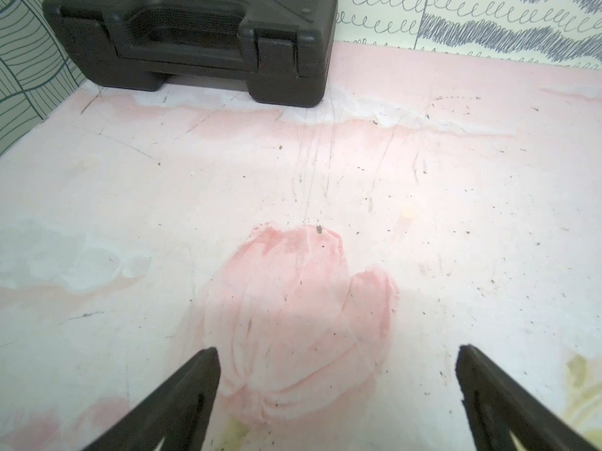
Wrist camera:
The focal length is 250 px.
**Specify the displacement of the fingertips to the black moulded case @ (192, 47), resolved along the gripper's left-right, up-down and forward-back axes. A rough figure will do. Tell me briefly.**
That's 5 inches left, 4 inches up and 8 inches forward.

